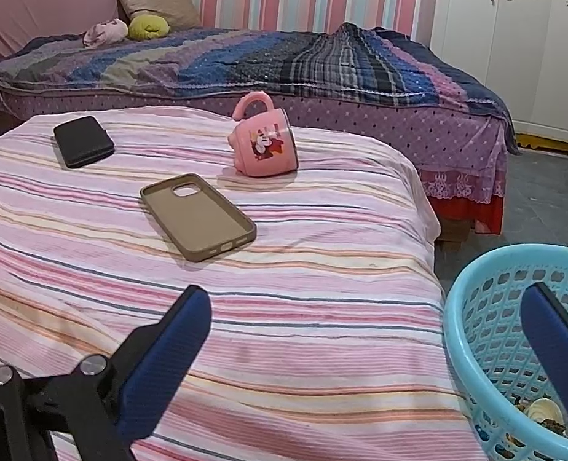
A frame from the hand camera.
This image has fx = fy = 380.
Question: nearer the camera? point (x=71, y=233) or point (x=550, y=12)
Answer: Point (x=71, y=233)

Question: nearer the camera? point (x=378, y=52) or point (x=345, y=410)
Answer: Point (x=345, y=410)

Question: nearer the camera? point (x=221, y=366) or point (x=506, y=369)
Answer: Point (x=221, y=366)

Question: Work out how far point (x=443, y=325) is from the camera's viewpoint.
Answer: 9.8 inches

